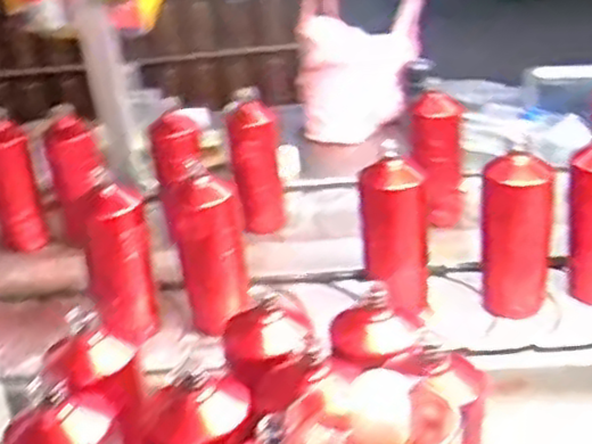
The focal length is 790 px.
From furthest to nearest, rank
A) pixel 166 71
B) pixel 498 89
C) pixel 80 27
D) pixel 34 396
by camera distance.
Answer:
pixel 166 71 > pixel 498 89 > pixel 80 27 > pixel 34 396

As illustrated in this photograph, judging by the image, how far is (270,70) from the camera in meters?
2.183

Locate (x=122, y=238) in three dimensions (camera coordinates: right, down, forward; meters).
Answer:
(-0.203, 0.019, 0.922)

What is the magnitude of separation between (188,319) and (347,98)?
0.752 meters

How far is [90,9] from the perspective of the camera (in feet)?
4.143

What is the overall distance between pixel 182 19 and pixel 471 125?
979 mm

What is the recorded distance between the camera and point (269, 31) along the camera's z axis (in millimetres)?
2120

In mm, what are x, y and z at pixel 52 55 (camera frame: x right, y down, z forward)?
(-705, -484, 2294)

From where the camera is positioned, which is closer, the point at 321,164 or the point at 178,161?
the point at 178,161

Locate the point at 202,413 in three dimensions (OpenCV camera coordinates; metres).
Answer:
(-0.072, 0.147, 0.603)

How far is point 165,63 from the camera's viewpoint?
7.464 ft

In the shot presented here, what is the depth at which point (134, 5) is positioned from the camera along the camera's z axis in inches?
50.19

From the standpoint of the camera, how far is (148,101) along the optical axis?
4.478ft

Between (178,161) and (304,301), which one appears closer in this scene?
(304,301)

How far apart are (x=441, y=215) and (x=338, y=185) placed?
228 millimetres

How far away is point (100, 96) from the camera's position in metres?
1.353

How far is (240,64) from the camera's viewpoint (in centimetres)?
220.0

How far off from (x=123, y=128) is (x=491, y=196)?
70.0 cm

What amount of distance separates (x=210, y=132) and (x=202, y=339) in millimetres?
578

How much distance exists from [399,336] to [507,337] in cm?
41.3

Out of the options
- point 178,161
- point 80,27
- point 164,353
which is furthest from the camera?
point 80,27

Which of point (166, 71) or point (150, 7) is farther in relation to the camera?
point (166, 71)

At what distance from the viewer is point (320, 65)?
1.562m
